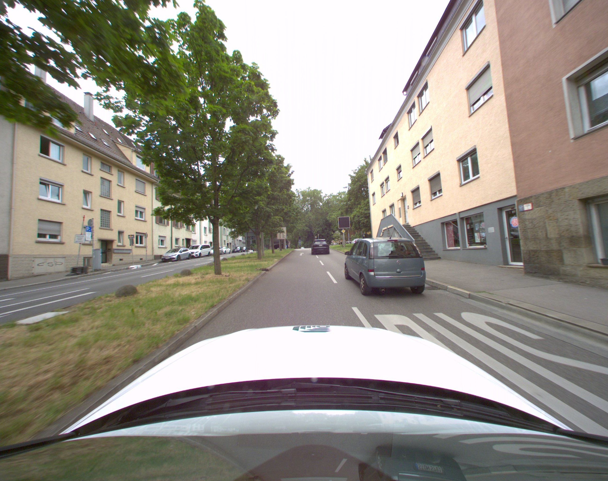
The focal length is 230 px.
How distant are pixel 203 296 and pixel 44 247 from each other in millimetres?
18833

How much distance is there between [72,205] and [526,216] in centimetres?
2775

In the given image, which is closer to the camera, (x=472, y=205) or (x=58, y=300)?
(x=58, y=300)

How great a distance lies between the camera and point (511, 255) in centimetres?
851

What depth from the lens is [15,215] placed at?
14.4m

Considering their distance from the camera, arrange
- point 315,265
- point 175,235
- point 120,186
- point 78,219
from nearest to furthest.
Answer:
point 315,265
point 78,219
point 120,186
point 175,235

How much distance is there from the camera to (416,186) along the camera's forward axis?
15.5m

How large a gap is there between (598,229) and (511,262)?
3.48 m

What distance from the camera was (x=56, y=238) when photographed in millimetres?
17223

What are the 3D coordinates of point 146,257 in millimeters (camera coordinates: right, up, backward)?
(-17184, -1901, -24112)

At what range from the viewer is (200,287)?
24.0 feet

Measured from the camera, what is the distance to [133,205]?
81.0 ft

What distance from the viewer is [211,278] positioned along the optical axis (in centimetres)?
894

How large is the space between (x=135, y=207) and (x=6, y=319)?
24160 mm

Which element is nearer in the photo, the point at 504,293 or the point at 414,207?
the point at 504,293

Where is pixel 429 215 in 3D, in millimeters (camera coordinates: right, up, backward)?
(7488, 1457, -14018)

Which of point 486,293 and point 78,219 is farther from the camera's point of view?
point 78,219

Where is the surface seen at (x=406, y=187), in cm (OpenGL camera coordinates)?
(749, 391, -1732)

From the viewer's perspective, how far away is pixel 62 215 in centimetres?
1733

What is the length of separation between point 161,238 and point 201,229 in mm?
12844

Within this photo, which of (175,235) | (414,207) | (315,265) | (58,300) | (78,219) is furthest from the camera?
(175,235)

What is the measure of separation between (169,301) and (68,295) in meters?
5.56

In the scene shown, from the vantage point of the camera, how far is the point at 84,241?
15587 millimetres
